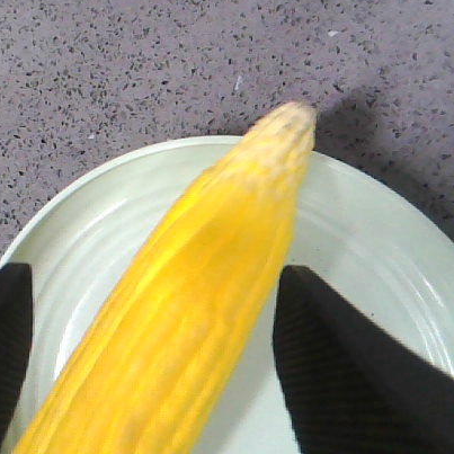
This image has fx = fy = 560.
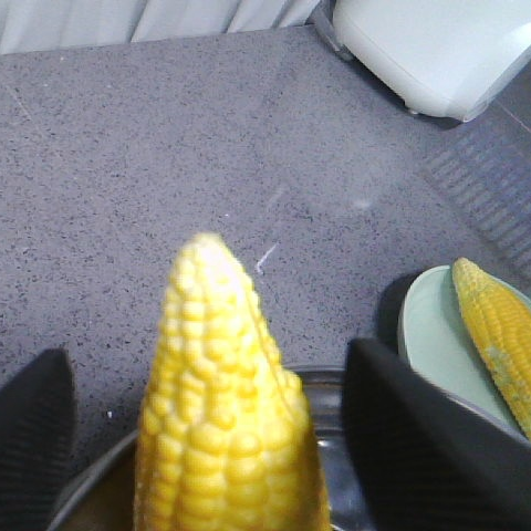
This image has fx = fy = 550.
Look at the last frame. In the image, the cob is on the right.
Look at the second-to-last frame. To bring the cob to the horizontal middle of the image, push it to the right.
